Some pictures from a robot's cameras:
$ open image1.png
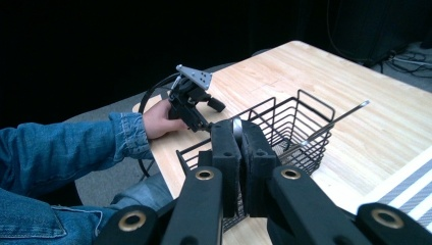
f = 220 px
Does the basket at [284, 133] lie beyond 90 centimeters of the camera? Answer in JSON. {"estimate": false}
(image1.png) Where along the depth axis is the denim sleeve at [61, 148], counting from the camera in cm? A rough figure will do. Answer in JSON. {"estimate_cm": 41}
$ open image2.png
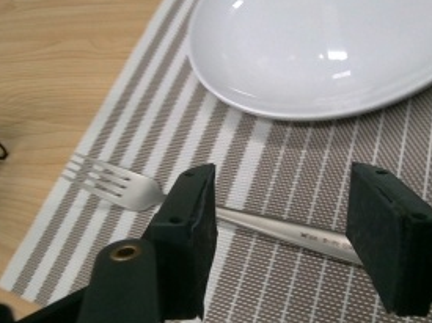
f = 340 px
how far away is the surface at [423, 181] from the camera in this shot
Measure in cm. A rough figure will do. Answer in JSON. {"estimate_cm": 15}
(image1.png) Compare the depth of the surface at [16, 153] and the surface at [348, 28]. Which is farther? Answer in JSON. {"estimate": "surface at [348, 28]"}
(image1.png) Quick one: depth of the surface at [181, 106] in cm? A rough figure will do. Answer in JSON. {"estimate_cm": 43}
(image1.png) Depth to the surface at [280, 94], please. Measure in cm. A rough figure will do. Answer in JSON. {"estimate_cm": 55}
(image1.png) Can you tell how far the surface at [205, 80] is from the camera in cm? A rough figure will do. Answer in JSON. {"estimate_cm": 42}
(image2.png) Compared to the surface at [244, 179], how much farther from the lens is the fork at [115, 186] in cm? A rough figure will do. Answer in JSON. {"estimate_cm": 4}
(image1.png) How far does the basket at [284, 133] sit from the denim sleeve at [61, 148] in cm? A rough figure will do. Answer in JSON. {"estimate_cm": 43}
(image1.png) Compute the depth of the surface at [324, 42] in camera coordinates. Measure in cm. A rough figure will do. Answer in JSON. {"estimate_cm": 167}
